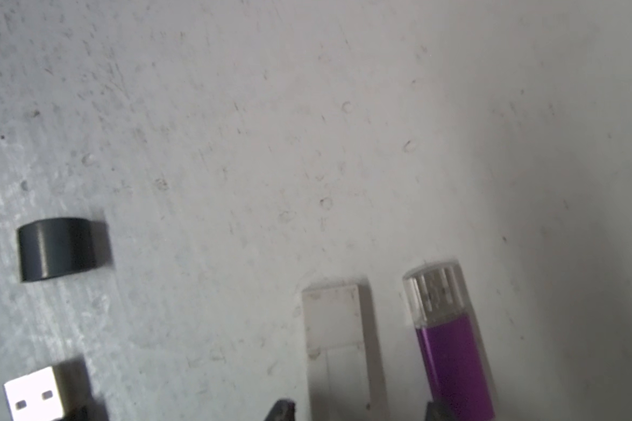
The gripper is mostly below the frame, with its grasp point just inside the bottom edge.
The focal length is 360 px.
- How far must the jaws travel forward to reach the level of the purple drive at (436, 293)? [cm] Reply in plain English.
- Looks like 2.9 cm.
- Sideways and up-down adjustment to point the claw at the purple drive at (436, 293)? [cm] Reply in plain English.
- 2.3 cm to the right and 1.6 cm up.
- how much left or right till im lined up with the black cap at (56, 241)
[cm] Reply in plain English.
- Close to 8.3 cm to the left.
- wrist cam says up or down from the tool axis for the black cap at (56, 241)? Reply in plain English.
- Shift up, then it points at the black cap at (56, 241).
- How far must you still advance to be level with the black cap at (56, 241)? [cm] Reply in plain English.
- About 2.2 cm, forward only.
